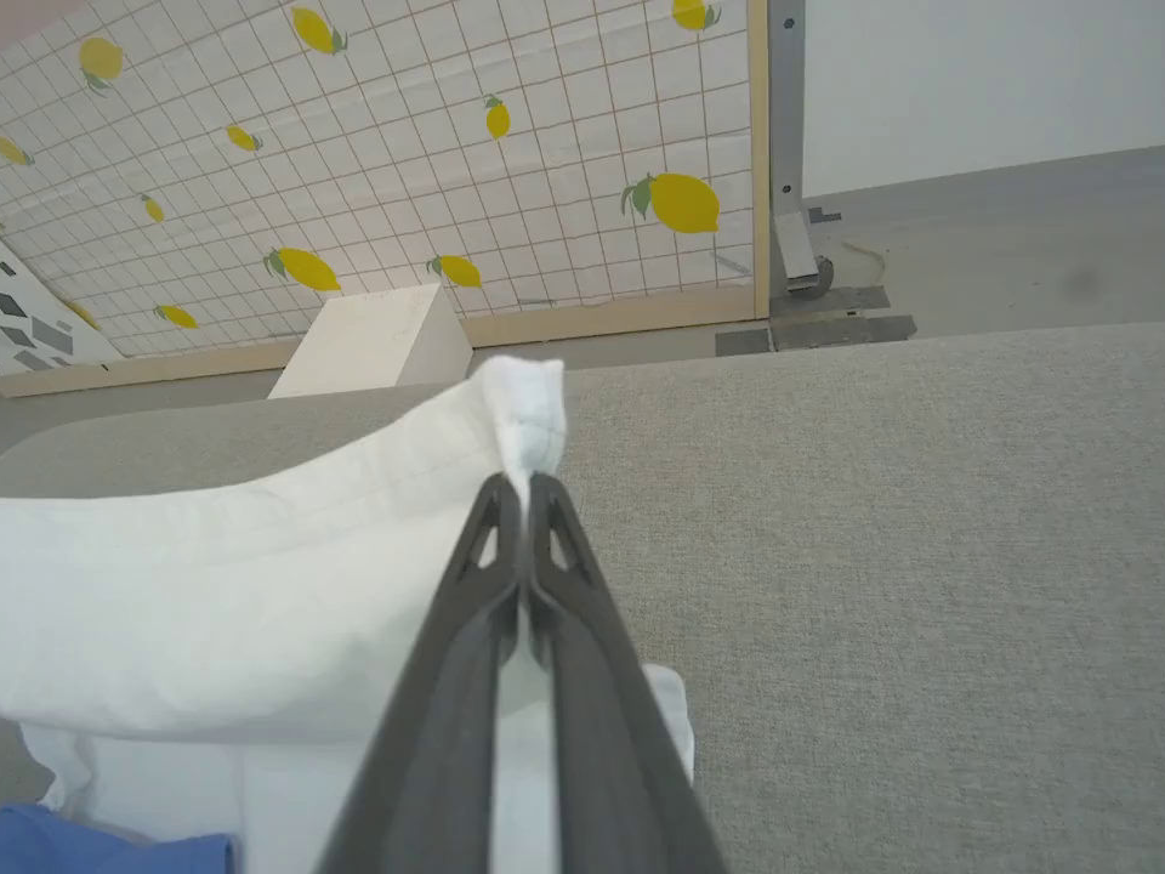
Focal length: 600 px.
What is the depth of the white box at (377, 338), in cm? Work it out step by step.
Physical size ≈ 26.1 cm
Edge pixels: (299, 345), (464, 331)
Size in the image = √((464 - 299)² + (345 - 331)²) = 166 px
Distance from the camera = focal length · physical size / size in the image = 600 · 26.1 / 166 = 94.3 cm
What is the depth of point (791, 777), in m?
0.194
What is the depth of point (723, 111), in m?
0.644
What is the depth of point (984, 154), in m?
0.755
